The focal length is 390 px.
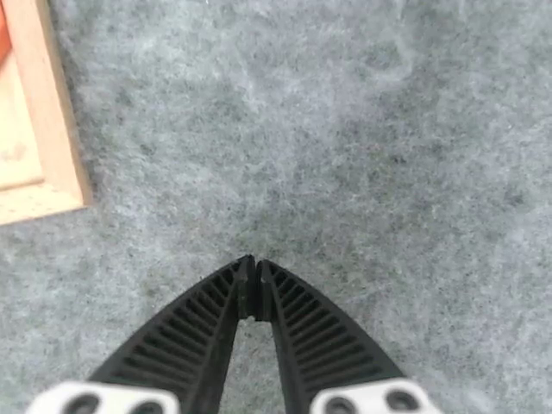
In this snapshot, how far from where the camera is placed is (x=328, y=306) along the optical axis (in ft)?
0.34

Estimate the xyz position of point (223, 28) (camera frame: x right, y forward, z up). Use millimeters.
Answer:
(-20, 132, 61)

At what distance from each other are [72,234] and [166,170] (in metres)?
0.04

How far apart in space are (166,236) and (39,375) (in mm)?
62

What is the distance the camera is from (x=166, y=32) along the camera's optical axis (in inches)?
5.13

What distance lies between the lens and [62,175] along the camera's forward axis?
0.418 feet

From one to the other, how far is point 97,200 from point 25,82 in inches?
1.67

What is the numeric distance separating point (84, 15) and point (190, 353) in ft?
0.37

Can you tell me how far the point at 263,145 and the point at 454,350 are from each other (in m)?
0.10

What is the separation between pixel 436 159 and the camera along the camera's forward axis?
14.1cm

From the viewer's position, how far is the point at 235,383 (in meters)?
0.14

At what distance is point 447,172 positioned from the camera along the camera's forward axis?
142 millimetres

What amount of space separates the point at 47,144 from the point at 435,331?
0.15 m

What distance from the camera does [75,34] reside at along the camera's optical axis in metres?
0.13

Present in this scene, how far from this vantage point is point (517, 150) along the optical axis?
0.475ft

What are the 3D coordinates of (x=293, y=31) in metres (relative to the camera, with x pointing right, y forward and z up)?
(0.003, 0.134, 0.061)

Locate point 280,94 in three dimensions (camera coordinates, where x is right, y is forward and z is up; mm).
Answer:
(-1, 134, 39)

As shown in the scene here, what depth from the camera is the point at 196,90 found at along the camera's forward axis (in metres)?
0.13
